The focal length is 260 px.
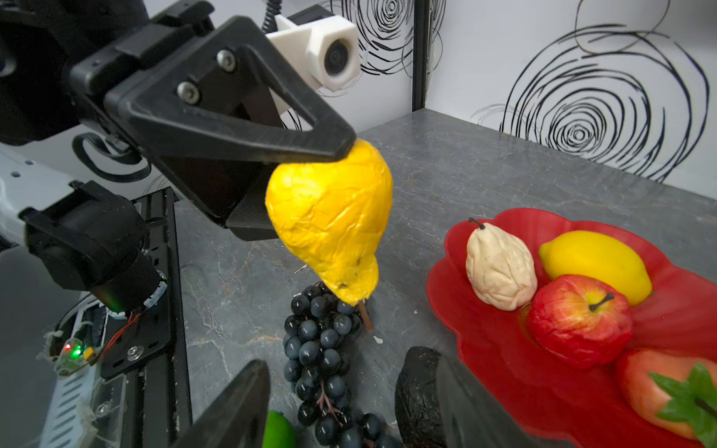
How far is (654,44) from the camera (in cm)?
42.4

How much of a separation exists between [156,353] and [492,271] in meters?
0.376

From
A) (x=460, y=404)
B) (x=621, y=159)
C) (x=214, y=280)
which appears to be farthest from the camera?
(x=621, y=159)

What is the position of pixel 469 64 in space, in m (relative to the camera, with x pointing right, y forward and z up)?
(0.289, 0.688, 0.393)

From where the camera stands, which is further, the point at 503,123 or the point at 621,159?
the point at 503,123

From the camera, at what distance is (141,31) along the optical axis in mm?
104

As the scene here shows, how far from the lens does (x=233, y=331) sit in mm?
313

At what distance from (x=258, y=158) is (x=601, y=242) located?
0.334 meters

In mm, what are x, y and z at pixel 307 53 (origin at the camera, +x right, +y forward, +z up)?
(-33, 164, 101)

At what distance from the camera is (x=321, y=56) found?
162 millimetres

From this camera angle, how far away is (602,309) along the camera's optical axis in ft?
0.725

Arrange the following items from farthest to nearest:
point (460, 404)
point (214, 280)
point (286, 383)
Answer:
1. point (214, 280)
2. point (286, 383)
3. point (460, 404)

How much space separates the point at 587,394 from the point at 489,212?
24.4cm

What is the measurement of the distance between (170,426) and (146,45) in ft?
0.989

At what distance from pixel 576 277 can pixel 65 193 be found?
0.494 meters

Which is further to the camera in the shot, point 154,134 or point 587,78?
point 587,78

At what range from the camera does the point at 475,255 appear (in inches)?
11.06

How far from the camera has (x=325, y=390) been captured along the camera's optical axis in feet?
0.737

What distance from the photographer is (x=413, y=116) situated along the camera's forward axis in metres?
0.760

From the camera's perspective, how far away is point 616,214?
39.2cm

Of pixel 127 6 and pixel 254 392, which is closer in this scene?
pixel 254 392

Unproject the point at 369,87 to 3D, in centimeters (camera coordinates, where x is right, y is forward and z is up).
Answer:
(2.8, 74.2, 36.5)

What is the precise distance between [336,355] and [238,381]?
6.38 inches
